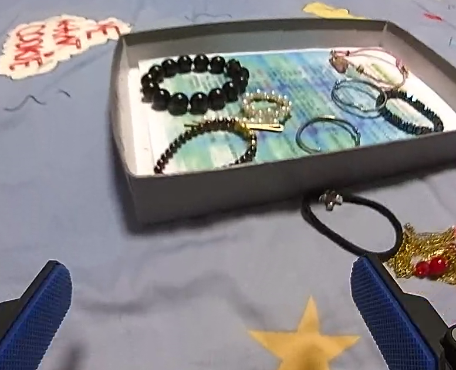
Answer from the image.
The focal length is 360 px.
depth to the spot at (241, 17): 40.1 centimeters
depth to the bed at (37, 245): 17.1 centimeters
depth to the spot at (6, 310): 7.6 centimeters
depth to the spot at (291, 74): 31.3 centimeters
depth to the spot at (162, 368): 13.5 centimeters
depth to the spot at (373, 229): 19.3 centimeters
